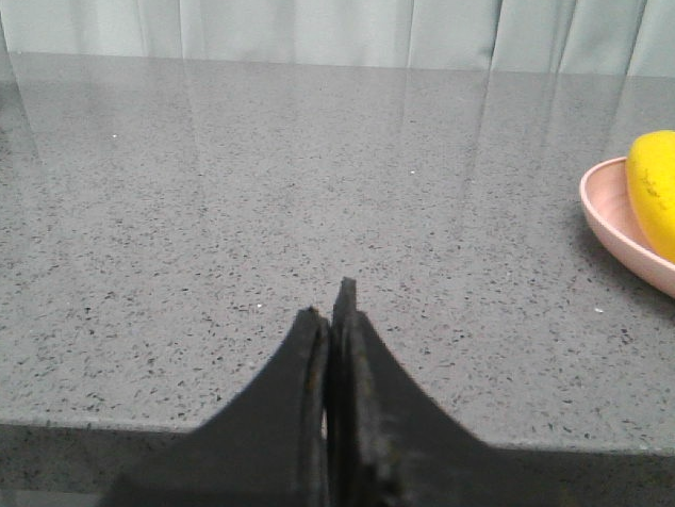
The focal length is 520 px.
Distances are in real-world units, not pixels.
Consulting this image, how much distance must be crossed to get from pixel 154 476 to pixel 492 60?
759 mm

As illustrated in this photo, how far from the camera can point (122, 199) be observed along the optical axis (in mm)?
333

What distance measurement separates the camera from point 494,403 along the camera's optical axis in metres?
0.195

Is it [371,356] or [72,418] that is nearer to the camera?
[371,356]

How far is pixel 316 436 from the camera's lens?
0.271 feet

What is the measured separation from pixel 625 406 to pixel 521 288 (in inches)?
3.00

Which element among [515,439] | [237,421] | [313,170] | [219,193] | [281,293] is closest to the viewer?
[237,421]

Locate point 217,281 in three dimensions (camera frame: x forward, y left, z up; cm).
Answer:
(25.7, 5.9, -1.4)

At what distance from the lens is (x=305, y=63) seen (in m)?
0.729

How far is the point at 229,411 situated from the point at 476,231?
25.4 centimetres

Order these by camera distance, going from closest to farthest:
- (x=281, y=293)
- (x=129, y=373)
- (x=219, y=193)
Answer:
(x=129, y=373)
(x=281, y=293)
(x=219, y=193)

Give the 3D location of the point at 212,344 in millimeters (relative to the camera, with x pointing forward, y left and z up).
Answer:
(218, 52, -37)

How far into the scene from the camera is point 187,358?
0.692 feet

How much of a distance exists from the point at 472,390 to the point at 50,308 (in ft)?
0.604

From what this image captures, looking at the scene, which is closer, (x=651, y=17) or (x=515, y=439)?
(x=515, y=439)

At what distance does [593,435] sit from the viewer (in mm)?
184

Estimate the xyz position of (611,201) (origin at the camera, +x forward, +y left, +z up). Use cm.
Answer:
(31.9, -16.7, 3.2)

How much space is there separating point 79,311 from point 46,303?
1.8 centimetres

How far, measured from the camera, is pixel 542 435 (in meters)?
0.183

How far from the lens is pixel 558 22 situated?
69.2 cm

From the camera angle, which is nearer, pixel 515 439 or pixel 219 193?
pixel 515 439

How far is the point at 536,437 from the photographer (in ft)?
0.599

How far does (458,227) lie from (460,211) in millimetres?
22
